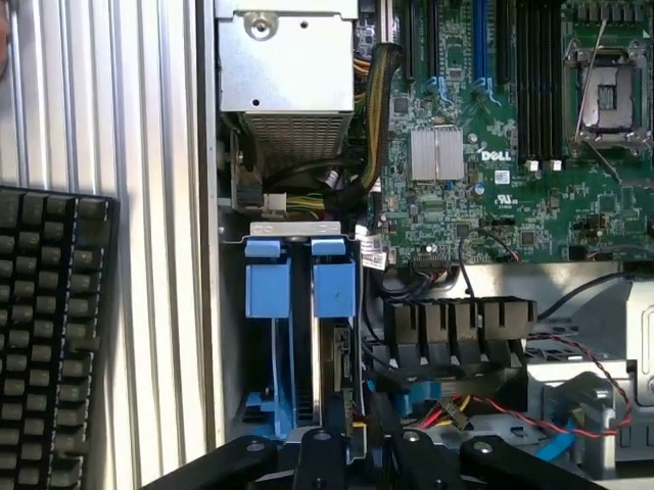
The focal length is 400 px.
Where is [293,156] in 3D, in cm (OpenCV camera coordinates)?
(-2.2, -6.4, 27.5)

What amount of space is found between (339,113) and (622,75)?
1.006 feet

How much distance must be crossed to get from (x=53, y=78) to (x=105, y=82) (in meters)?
0.04

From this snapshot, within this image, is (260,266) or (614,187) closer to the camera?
(260,266)

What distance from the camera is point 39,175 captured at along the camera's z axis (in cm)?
33.6

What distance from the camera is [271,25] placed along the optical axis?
18.4cm

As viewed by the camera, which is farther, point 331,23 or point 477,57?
point 477,57

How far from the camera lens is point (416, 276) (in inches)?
13.24

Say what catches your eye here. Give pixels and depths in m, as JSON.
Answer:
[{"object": "disk", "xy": [336, 307], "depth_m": 0.196}]

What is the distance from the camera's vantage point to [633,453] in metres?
0.27

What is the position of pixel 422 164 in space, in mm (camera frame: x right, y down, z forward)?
(78, -69, 324)

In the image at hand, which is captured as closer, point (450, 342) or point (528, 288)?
point (450, 342)

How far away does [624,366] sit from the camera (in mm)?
268

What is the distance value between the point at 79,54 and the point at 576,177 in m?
0.44

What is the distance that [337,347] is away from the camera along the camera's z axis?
0.666ft

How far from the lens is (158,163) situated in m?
0.34

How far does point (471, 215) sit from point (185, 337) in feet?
0.88

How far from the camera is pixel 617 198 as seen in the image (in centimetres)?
34.7
